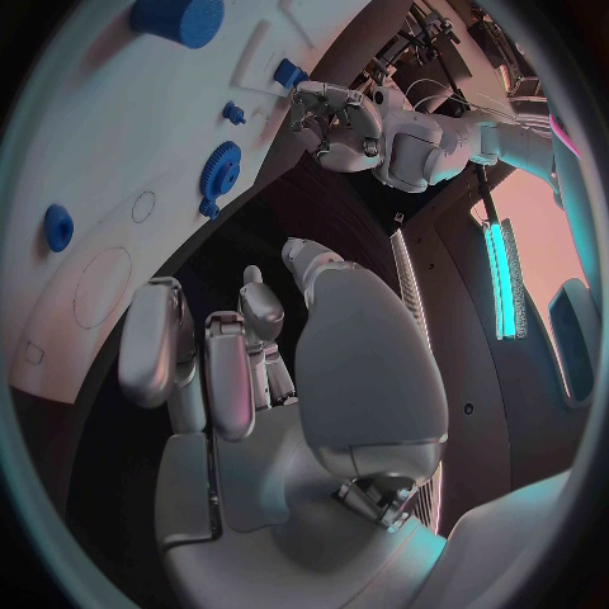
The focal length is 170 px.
| estimated depth of the surface at [433, 244] | 1.72 m |
| camera range to the surface at [440, 213] | 1.75 m |
| depth of the surface at [447, 258] | 1.48 m |
| range the surface at [447, 258] to the surface at [433, 244] | 0.31 m |
| the surface at [421, 209] distance to camera | 2.11 m |
| 3D dist the surface at [421, 209] to the surface at [397, 216] | 0.41 m |
| the surface at [192, 174] to the surface at [440, 213] dist | 2.74 m |
